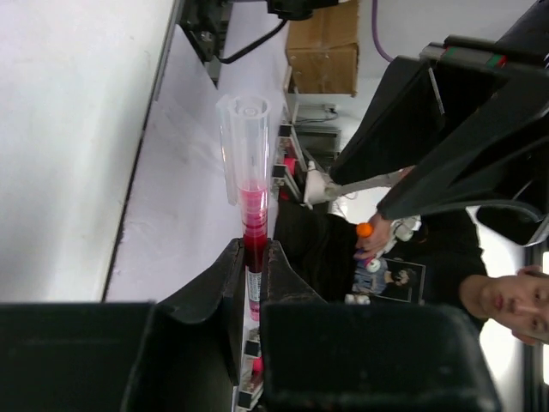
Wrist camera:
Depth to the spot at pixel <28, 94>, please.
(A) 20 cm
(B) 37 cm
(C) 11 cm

A

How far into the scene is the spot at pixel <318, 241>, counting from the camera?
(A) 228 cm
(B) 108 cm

B

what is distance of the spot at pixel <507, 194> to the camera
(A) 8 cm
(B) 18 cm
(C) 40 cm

B

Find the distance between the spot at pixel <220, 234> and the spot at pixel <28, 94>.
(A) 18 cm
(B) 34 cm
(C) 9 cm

B

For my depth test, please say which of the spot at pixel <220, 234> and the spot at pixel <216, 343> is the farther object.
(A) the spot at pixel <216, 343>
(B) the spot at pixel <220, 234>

B

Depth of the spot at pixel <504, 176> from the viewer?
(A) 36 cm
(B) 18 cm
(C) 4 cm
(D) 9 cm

B

